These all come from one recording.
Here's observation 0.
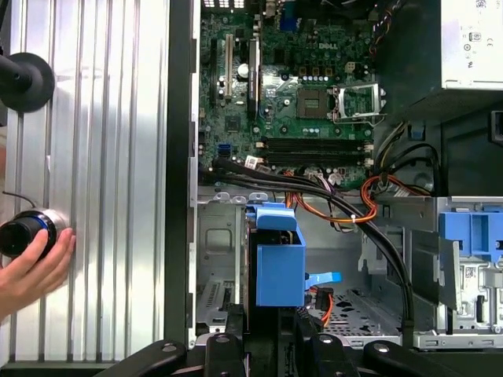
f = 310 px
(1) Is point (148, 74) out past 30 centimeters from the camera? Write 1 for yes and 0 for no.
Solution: 1
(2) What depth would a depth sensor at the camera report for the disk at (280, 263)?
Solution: 12.4 centimeters
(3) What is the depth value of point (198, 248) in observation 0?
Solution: 43.7 centimeters
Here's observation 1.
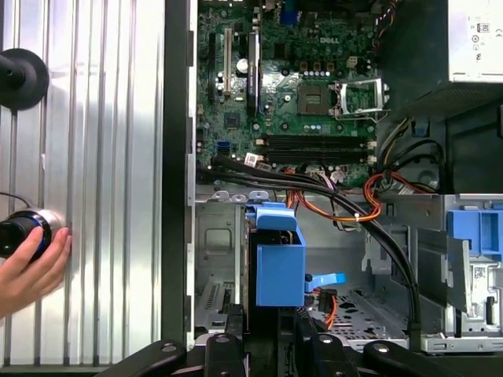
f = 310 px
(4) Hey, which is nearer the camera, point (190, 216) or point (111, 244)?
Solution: point (190, 216)
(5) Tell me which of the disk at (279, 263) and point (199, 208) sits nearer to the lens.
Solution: the disk at (279, 263)
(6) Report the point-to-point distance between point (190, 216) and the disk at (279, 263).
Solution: 15.5 centimeters
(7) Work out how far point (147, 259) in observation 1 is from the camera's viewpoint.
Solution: 42.7 centimeters
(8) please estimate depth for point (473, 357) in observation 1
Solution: 26.9 centimeters
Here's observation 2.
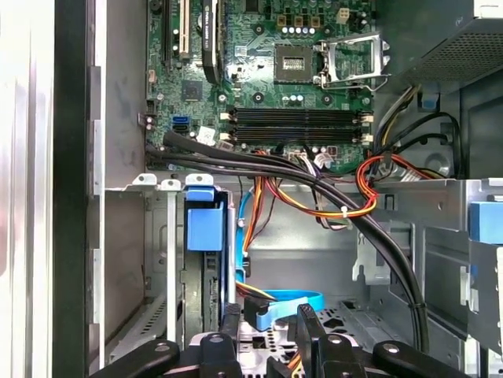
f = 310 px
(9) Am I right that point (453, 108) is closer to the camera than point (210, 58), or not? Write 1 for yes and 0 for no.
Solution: 0
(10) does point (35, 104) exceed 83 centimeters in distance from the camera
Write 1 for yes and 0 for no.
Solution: 0
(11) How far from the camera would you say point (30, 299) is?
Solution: 34.8 centimeters
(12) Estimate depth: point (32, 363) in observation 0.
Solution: 42.8 centimeters
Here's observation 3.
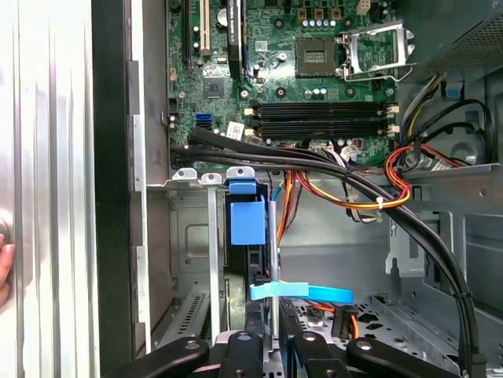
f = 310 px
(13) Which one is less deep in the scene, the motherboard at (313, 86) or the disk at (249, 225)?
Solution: the disk
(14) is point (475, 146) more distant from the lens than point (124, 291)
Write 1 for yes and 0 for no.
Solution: 1
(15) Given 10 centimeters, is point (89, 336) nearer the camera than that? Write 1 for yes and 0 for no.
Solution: 0
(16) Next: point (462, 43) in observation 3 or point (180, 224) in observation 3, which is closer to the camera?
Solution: point (462, 43) in observation 3
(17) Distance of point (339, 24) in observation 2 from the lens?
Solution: 33.8 centimeters
